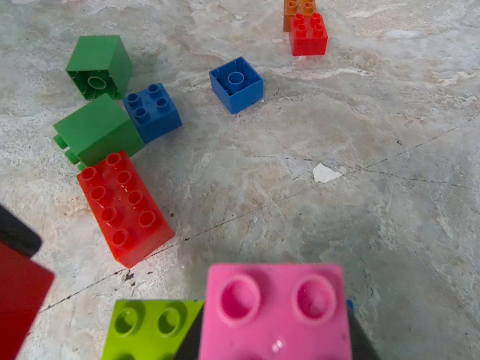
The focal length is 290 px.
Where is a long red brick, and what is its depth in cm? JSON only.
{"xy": [125, 208], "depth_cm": 18.1}
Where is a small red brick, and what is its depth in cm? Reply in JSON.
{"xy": [309, 35], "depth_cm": 27.6}
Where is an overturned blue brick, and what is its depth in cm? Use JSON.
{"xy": [237, 83], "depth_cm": 23.9}
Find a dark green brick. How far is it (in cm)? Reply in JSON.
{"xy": [97, 65], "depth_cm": 23.4}
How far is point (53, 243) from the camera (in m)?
0.179
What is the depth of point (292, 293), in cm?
6.8
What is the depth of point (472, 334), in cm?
16.8
